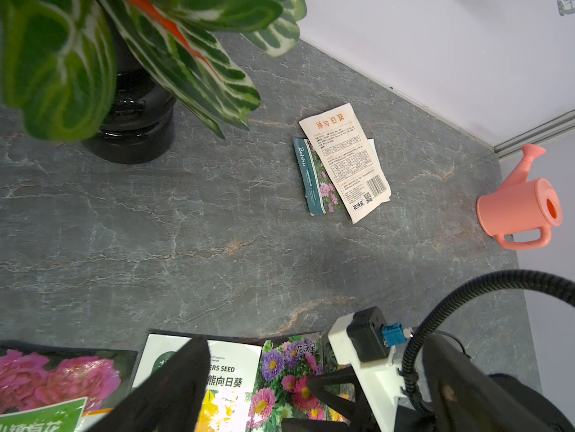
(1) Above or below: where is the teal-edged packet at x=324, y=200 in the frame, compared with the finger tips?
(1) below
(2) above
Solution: (2)
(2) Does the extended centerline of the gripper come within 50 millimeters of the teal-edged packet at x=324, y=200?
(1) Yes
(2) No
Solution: (2)
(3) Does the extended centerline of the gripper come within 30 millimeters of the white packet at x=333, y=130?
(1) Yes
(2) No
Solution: (2)
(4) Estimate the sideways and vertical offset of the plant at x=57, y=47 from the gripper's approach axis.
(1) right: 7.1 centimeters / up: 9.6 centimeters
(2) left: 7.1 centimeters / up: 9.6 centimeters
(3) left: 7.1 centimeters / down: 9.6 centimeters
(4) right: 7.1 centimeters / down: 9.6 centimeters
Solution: (2)
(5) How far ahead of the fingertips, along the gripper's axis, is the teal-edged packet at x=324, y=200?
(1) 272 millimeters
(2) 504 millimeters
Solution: (1)
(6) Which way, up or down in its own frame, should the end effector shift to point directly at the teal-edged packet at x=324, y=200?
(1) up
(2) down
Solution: (2)
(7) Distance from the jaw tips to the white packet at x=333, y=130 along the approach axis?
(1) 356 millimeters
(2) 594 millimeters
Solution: (1)
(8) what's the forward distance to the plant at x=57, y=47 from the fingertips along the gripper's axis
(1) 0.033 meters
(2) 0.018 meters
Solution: (2)
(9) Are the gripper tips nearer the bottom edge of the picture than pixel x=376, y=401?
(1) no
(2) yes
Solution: (1)
